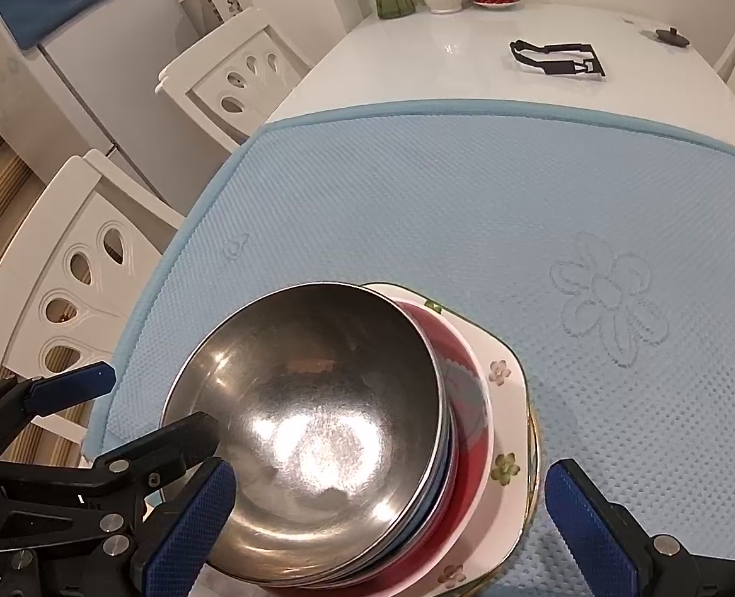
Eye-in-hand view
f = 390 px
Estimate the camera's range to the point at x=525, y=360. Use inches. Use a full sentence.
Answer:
The distance between the lens and the point at x=525, y=360 is 8.4 inches.
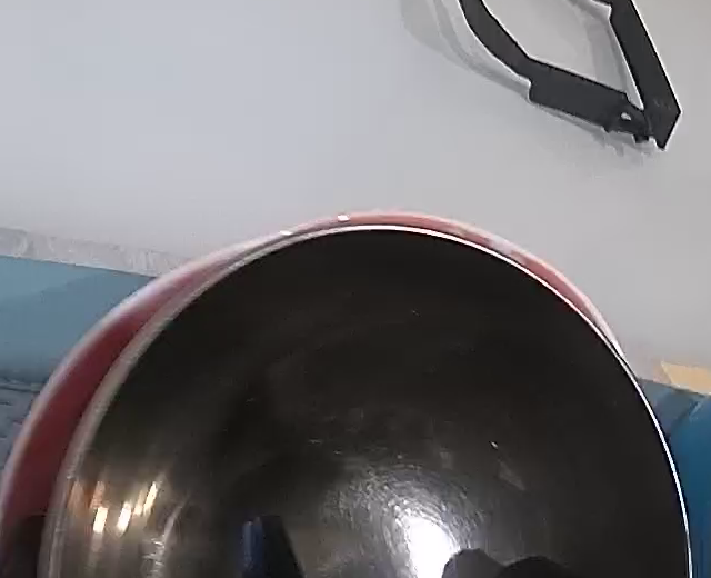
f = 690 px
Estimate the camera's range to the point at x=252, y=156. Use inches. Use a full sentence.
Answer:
The distance between the lens and the point at x=252, y=156 is 8.3 inches.
